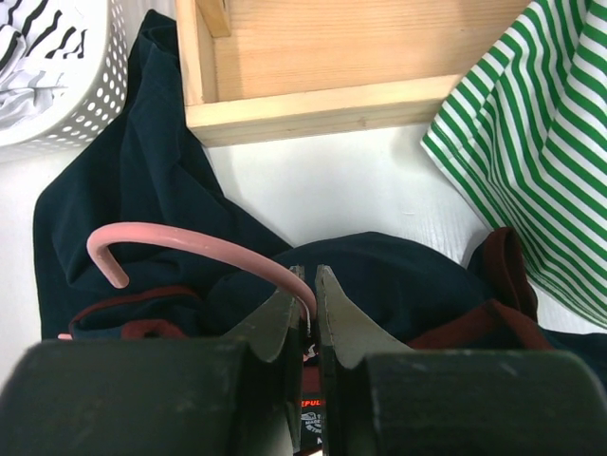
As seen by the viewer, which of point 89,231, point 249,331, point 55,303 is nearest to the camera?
point 249,331

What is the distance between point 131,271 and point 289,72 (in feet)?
0.662

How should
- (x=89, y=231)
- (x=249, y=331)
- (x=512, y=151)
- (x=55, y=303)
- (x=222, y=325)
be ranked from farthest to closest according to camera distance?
(x=55, y=303)
(x=89, y=231)
(x=512, y=151)
(x=222, y=325)
(x=249, y=331)

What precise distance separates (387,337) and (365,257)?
159 mm

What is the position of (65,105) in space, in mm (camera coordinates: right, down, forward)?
(-150, -76, 227)

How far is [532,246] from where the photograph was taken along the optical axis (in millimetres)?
277

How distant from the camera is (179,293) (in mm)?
239

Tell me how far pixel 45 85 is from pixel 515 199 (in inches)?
14.90

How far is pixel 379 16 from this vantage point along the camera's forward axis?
316 mm

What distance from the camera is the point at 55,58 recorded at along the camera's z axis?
303 millimetres

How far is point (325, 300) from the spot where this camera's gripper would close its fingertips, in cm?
4.5

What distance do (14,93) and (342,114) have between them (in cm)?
26.6

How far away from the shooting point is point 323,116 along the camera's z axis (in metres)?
0.272

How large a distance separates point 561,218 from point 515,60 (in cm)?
10.9

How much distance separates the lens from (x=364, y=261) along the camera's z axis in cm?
23.6

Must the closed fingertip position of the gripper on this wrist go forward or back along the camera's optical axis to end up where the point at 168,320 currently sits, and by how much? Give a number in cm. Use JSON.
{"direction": "forward", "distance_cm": 7.4}

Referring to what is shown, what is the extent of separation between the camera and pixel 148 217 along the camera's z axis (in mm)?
295

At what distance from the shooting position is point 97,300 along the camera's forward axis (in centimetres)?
29.3

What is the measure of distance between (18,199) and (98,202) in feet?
0.291

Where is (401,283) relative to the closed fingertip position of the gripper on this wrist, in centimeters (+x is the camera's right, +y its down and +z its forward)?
(5.7, 1.5, 7.9)

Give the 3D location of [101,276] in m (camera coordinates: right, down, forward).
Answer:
(-0.145, 0.034, 0.259)

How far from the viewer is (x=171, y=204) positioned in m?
0.260

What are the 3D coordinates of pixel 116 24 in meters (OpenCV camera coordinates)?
(-0.147, -0.156, 0.281)

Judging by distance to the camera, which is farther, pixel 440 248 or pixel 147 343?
pixel 440 248

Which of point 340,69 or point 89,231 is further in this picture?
point 340,69

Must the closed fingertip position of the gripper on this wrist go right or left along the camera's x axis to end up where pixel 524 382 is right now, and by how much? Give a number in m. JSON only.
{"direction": "right", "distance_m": 0.018}

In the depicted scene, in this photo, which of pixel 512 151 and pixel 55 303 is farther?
pixel 55 303
